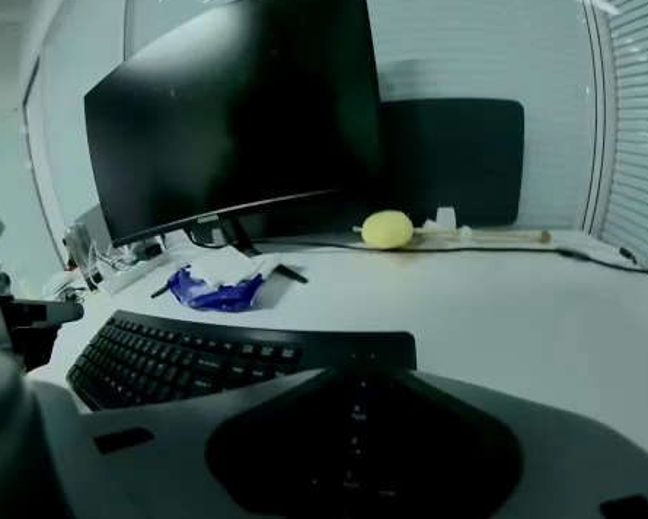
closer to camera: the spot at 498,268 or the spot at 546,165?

The spot at 498,268.

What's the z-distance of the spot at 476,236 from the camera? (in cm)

34.1 centimeters.

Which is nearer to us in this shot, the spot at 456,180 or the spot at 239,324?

The spot at 239,324.

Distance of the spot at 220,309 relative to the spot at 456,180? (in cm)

44.5 centimeters.

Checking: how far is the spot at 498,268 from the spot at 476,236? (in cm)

10.3 centimeters.

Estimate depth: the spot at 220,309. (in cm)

30.2 centimeters.

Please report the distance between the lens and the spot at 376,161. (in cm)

31.0 centimeters.

